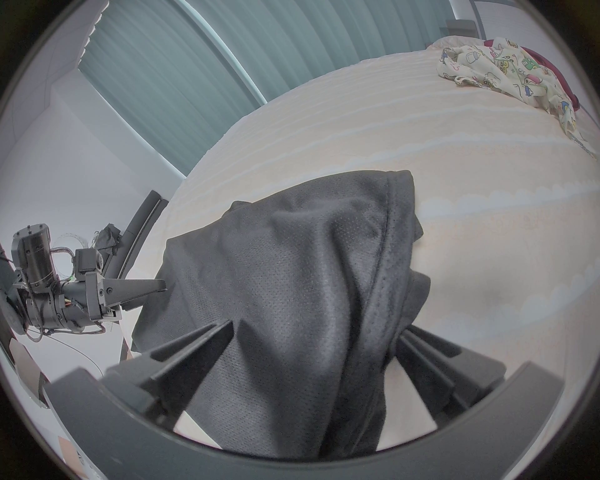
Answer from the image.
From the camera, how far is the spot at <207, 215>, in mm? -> 264 mm or so.
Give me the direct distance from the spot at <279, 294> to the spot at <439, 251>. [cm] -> Best guess: 9.7 cm.
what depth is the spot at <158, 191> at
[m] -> Its depth is about 1.617 m.
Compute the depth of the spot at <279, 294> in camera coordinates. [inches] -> It's 3.4 in away.
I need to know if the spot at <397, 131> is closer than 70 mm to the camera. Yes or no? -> no
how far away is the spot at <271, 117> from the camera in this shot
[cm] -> The depth is 47.1 cm.
